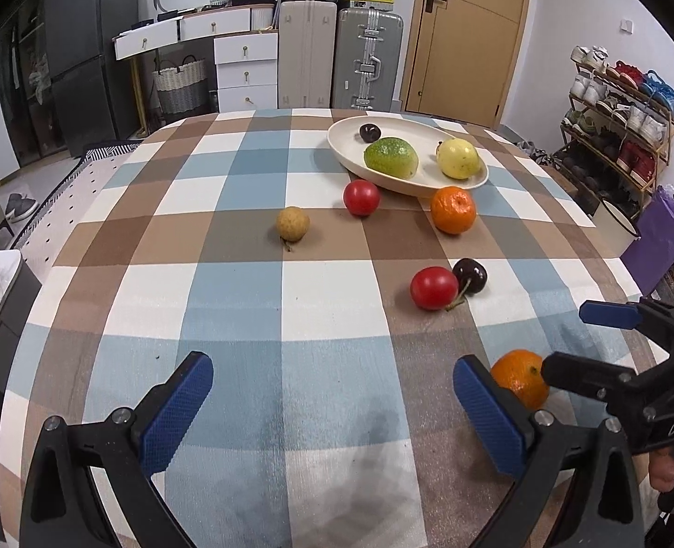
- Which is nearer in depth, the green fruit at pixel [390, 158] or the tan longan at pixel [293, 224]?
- The tan longan
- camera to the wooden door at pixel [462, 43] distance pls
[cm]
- 145.7 cm
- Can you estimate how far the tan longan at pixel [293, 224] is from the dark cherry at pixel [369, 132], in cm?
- 20.9 cm
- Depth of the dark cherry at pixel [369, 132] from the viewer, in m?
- 0.336 m
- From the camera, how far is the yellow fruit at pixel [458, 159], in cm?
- 27.7 cm
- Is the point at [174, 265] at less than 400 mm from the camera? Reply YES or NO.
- YES
